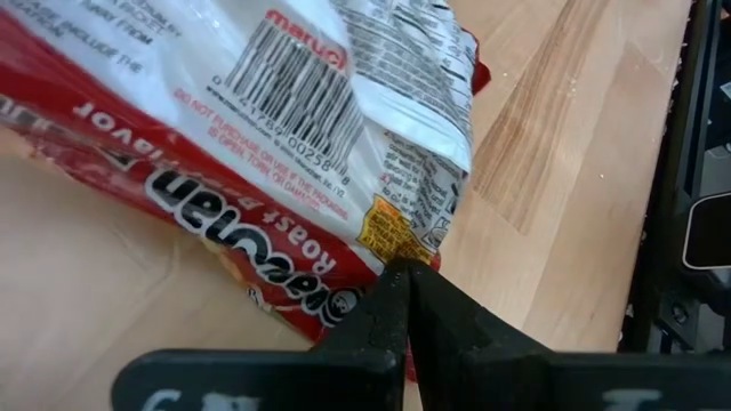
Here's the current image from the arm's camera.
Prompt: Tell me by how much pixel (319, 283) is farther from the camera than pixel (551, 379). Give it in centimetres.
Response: That's about 5.7 centimetres.

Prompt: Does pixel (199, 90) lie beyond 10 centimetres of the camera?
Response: no

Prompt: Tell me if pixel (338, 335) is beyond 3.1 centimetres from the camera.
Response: yes

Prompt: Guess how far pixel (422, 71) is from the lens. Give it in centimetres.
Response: Pixel (422, 71) sits about 10.1 centimetres away.

